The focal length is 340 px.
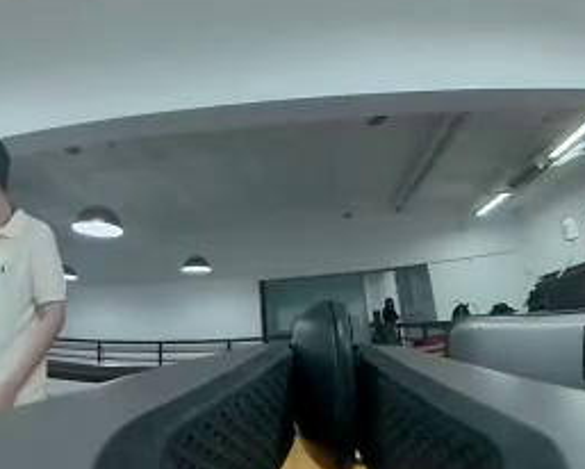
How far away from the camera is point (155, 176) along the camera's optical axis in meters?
5.31

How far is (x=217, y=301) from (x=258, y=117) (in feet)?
19.65

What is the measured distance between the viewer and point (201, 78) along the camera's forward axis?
6.084ft

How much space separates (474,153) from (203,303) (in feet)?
20.15

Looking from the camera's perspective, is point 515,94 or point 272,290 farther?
point 272,290

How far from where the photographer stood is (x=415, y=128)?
185.71 inches

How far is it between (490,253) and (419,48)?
23.219ft

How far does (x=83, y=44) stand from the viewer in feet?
6.60

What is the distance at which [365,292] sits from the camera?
7471 millimetres

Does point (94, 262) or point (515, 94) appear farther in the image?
point (94, 262)

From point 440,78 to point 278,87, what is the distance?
965 mm

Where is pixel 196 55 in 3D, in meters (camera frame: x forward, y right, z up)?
(1.911, -0.608, 1.083)

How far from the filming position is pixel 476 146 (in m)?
5.20

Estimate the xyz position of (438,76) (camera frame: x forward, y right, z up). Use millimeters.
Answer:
(1787, 864, 929)

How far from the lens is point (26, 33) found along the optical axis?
2108 mm

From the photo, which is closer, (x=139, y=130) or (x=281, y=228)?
(x=139, y=130)

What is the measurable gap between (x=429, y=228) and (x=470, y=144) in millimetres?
2760

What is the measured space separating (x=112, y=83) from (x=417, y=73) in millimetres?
1872

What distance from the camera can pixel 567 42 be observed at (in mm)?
1836

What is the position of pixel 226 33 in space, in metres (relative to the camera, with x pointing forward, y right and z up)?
(1.950, -0.443, 1.271)

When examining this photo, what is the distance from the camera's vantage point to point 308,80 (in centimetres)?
181.2
